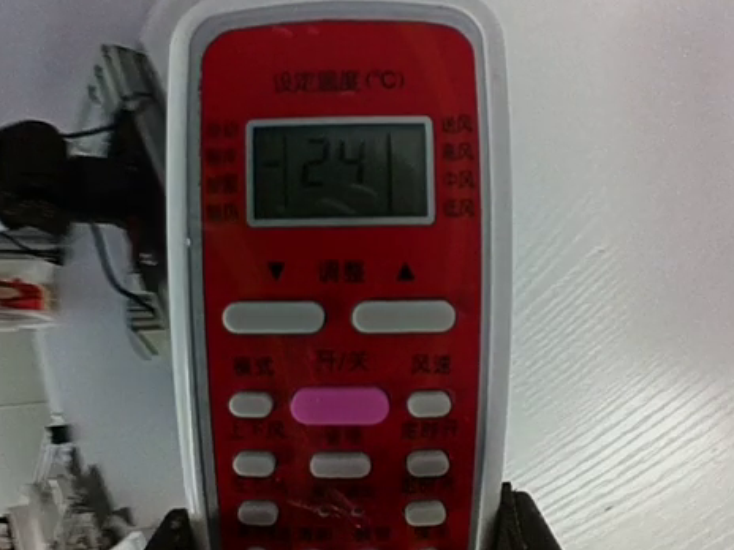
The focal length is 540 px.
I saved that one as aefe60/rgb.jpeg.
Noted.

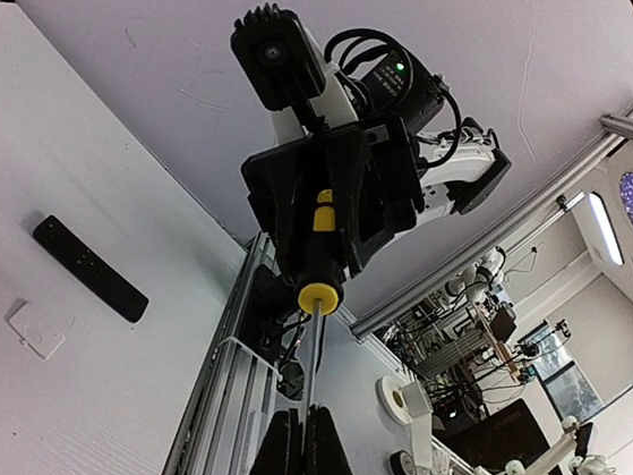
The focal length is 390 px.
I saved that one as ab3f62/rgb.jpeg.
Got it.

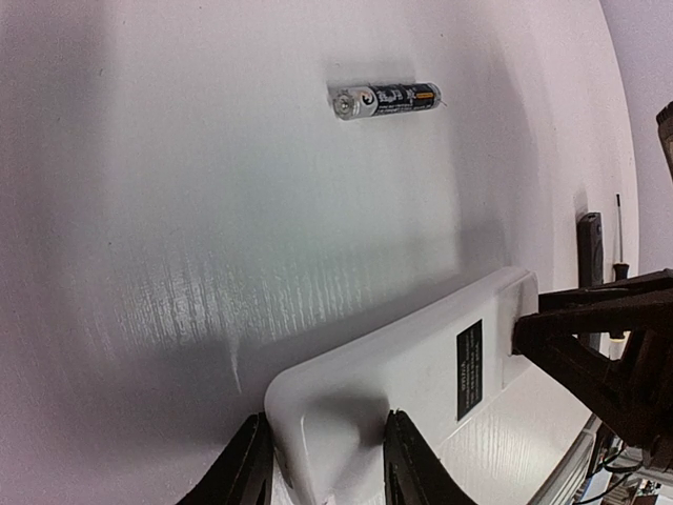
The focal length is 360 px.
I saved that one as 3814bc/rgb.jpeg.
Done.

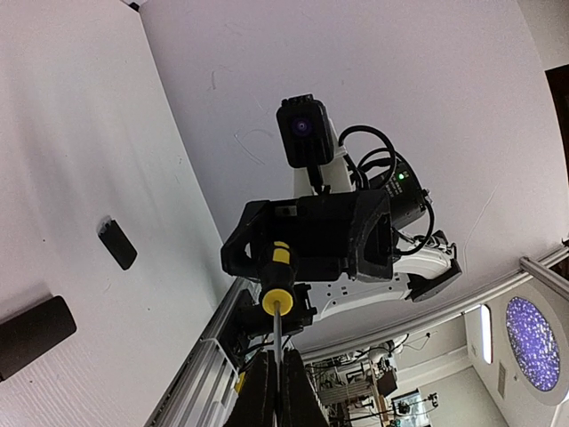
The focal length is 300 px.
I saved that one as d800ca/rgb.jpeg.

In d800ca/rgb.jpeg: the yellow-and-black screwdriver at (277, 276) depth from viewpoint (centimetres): 14.9
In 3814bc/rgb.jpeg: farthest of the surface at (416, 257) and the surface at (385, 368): surface at (416, 257)
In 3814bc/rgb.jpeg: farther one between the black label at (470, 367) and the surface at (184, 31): black label at (470, 367)
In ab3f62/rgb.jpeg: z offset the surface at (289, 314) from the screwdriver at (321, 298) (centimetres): 45.1
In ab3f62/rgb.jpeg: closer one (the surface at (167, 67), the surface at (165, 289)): surface at (165, 289)
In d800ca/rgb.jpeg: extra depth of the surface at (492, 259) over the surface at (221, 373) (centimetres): 22.7
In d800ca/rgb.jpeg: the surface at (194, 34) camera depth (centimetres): 64.8
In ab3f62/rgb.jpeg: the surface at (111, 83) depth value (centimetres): 61.8
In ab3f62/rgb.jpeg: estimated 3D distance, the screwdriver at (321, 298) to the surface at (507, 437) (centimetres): 173.2
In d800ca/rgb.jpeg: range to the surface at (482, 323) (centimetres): 386.5
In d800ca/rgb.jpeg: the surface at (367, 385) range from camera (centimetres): 268.5
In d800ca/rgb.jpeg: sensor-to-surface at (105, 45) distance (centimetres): 43.3
